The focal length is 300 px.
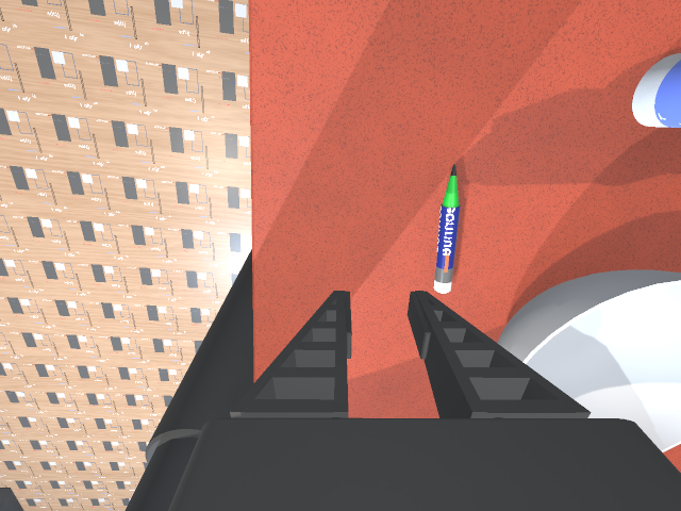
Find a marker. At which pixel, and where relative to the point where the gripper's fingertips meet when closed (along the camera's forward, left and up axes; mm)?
(447,235), offset (94, -62, 34)

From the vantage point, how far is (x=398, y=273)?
245 mm

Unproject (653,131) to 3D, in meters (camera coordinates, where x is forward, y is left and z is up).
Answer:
(0.208, -0.217, 0.086)

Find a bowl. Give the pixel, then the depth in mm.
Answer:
(610, 346), 280 mm

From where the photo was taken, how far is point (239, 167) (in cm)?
108.5

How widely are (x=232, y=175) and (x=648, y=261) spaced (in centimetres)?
110.5

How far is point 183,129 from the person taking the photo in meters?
1.022

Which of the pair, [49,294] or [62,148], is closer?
[62,148]

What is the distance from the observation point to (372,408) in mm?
310

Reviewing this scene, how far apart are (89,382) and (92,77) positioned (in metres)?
1.366

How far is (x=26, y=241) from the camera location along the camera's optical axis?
1155 mm

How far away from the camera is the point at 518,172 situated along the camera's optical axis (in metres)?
0.215

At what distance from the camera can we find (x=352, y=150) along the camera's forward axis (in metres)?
0.203

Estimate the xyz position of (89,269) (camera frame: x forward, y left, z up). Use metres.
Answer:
(1.219, 1.017, -0.058)

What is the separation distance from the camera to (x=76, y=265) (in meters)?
1.208

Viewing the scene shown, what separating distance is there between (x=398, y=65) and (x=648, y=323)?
29.5cm

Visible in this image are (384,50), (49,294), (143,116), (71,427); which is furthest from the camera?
(71,427)

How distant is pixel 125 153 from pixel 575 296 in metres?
1.295

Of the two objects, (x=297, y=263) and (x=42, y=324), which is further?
(x=42, y=324)
